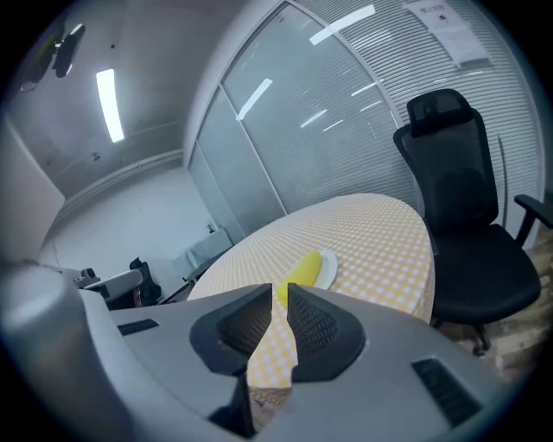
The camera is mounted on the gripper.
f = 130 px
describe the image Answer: A wrist or gripper camera view of an office-like room, with gripper jaws in front of a table holding a yellow item on a white plate, a chair to the right and a glass partition with blinds behind.
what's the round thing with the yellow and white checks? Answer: It's a table covered with a checked tablecloth.
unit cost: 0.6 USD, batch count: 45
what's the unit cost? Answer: 0.6 USD
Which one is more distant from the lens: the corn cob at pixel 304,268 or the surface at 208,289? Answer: the surface at 208,289
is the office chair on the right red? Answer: no, it's black
